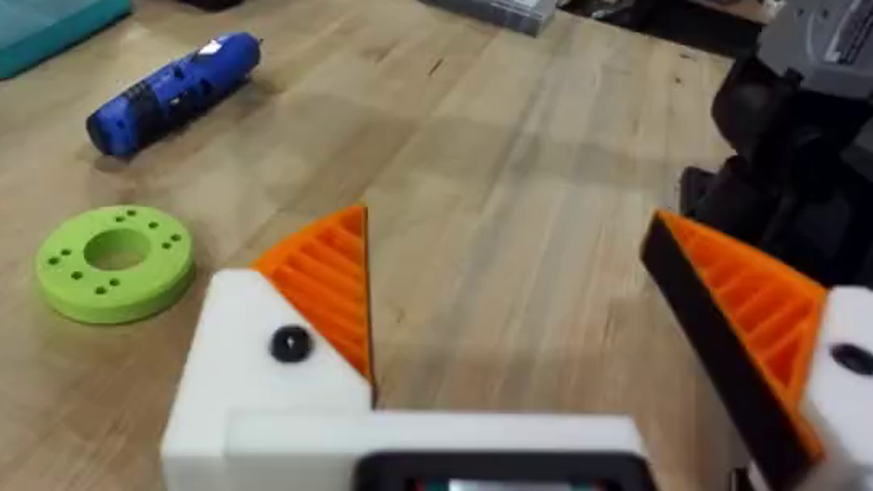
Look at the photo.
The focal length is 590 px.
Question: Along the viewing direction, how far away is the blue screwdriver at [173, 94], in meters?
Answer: 0.483 m

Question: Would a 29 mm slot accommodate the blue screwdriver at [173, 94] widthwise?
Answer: no

